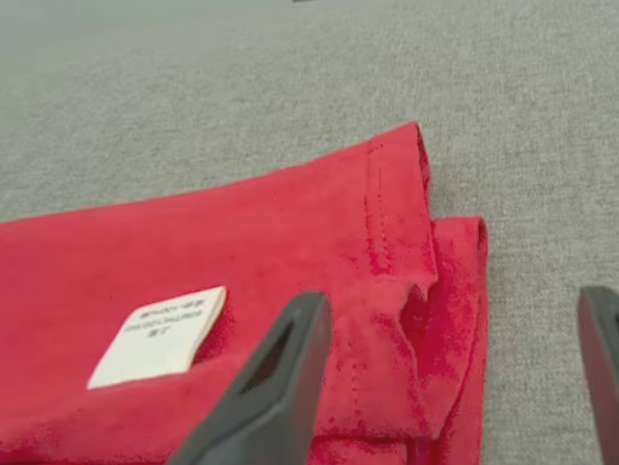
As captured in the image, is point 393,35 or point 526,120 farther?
point 393,35

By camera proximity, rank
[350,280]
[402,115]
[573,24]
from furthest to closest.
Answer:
[573,24]
[402,115]
[350,280]

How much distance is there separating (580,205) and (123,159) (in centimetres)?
17.6

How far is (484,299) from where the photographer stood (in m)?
0.154

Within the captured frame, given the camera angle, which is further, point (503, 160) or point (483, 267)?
point (503, 160)

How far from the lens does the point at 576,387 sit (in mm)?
135

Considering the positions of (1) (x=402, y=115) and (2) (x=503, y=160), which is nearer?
(2) (x=503, y=160)

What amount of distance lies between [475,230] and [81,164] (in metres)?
0.176

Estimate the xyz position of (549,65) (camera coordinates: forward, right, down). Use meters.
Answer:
(0.235, 0.093, -0.065)

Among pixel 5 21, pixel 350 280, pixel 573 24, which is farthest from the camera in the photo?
pixel 5 21

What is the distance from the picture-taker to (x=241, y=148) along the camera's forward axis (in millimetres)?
247

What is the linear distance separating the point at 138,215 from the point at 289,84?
0.331 feet

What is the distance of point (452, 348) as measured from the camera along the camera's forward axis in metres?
0.140

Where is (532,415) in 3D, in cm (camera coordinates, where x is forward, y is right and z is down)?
(13.4, 5.0, 4.1)

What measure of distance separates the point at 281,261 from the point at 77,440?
6.3cm

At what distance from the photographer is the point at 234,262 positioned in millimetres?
180

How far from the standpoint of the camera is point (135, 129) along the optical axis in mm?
282

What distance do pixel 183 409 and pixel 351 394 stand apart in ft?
0.138

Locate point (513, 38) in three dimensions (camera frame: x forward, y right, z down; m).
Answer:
(0.260, 0.086, -0.082)

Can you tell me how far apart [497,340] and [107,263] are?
0.115 m

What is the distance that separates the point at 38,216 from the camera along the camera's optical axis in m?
0.250

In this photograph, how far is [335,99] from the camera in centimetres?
25.8

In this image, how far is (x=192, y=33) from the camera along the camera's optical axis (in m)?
0.363
